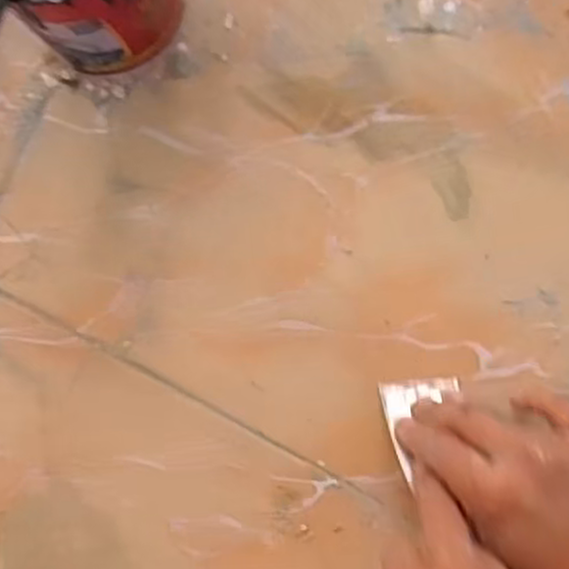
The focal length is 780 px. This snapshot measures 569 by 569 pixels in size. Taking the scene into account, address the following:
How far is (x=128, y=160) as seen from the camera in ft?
1.763

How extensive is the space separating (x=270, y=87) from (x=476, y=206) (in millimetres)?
157

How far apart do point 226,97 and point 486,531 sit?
32.0 cm

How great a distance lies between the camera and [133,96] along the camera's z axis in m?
0.540

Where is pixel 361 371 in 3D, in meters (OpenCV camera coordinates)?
(0.049, 0.057, 0.508)

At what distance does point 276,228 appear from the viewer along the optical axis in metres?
0.524

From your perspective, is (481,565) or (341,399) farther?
(341,399)

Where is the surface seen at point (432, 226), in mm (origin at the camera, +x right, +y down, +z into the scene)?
(94, -37, 513)

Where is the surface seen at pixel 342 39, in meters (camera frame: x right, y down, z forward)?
(0.037, -0.163, 0.529)

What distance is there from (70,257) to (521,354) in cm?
30.6

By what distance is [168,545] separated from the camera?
1.678 feet

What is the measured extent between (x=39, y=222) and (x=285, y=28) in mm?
215

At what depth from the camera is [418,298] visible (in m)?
0.510

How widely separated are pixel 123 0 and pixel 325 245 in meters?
0.196

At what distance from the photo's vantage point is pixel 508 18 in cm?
51.8

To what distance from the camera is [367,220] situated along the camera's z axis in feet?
1.701

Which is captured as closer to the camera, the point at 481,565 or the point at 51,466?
the point at 481,565

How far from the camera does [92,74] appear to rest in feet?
1.780

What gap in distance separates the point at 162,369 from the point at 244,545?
12.8 centimetres

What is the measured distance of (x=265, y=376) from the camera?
0.517 m
